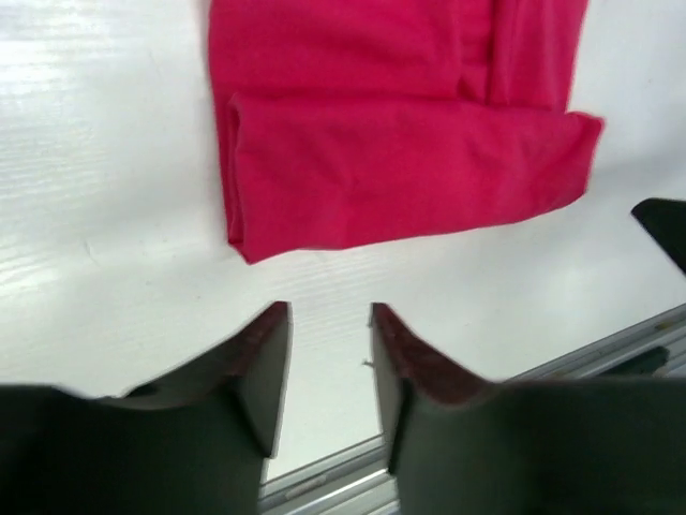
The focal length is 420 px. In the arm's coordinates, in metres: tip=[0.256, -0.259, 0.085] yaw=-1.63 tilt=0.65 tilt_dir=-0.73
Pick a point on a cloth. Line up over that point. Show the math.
Cloth: pixel (379, 120)
Going straight down, the gripper lands at: (276, 251)
Error right in the image ≈ 0.057 m
Error up in the image ≈ 0.057 m
Image right, in the arm's axes = (cos(yaw), sin(yaw)) = (cos(-1.63), sin(-1.63)) = (-0.059, -0.998)
Image up, in the arm's axes = (-sin(yaw), cos(yaw)) = (0.998, -0.059)
Move = error right × image right + error up × image up = 0.057 × (-0.059, -0.998) + 0.057 × (0.998, -0.059) = (0.054, -0.060) m
Goal = tip + move = (0.256, -0.259) + (0.054, -0.060) = (0.310, -0.319) m
Distance to move = √(0.054² + (-0.060)²) = 0.081 m
Lined up already (within 0.02 m)? 0.081 ≥ 0.02, so no
